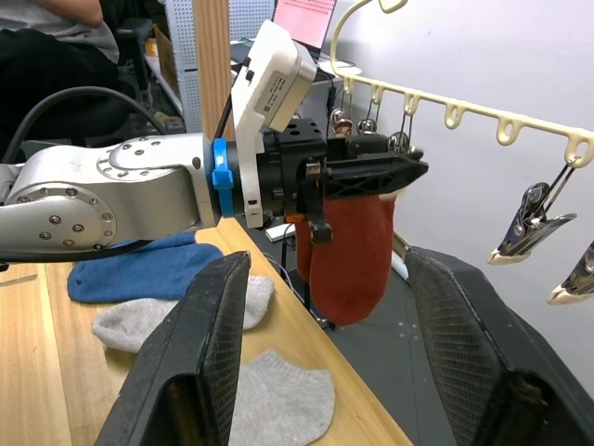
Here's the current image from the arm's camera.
Query: How far off is the surface at column 313, row 334 from whoever took this picture? Round it.
Result: 15 inches
Query: Which one is closer up, the surface at column 513, row 133 or the surface at column 468, row 370?
Result: the surface at column 468, row 370
Query: What is the distance between the surface at column 513, row 133 and the surface at column 468, row 370, measured point to point? Round it.
Result: 6 inches
